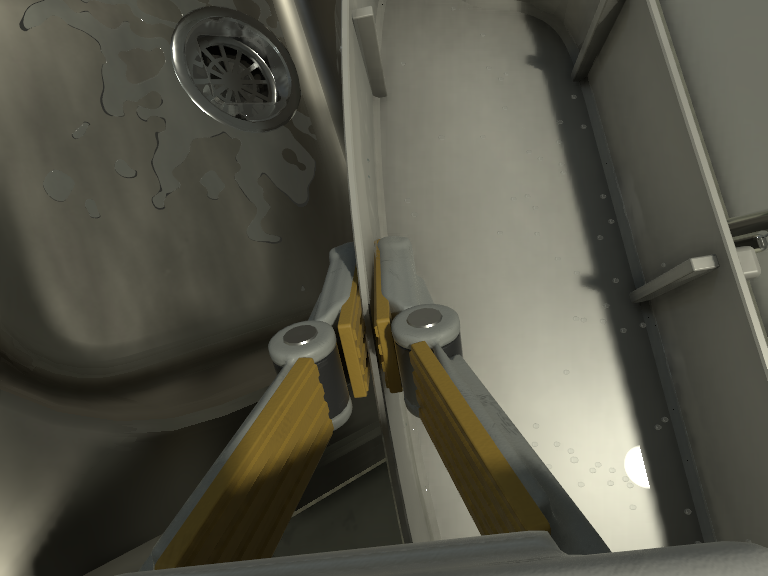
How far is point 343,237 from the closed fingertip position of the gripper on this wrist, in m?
0.295

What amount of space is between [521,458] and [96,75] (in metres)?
0.401

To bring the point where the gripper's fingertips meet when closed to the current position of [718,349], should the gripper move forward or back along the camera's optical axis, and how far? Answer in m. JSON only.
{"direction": "back", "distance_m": 0.024}

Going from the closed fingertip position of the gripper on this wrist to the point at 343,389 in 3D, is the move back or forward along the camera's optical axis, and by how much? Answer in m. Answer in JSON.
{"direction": "back", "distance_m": 0.041}

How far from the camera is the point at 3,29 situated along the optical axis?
0.334 m

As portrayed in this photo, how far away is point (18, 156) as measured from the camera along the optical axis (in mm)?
325

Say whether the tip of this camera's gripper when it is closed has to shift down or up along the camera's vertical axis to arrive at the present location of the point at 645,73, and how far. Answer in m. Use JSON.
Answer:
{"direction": "up", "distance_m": 0.070}

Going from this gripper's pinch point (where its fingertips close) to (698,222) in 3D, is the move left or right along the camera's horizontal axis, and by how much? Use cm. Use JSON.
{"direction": "right", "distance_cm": 9.6}

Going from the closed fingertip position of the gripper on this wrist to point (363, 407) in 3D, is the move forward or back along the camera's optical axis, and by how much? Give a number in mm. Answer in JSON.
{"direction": "forward", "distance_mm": 56}

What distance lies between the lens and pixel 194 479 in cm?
18.1

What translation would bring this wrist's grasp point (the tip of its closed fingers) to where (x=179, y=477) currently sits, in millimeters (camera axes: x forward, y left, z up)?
(6, 69, -66)

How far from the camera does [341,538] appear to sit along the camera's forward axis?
0.697 feet

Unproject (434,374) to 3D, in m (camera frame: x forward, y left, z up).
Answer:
(0.106, -0.011, -0.018)

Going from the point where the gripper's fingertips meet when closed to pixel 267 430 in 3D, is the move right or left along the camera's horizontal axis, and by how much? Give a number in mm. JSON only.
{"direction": "left", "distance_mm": 20}

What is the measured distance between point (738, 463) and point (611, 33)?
149 mm

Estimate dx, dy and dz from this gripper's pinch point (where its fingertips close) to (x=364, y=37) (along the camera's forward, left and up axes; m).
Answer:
(0.010, 0.004, 0.091)

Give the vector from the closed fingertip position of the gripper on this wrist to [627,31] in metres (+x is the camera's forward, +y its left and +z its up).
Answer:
(-0.001, -0.086, 0.087)

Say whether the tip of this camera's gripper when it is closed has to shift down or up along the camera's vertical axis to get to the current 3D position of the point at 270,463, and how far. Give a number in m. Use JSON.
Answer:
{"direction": "down", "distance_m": 0.034}

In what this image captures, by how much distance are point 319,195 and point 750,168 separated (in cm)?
36.1

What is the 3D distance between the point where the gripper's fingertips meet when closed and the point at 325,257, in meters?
0.280
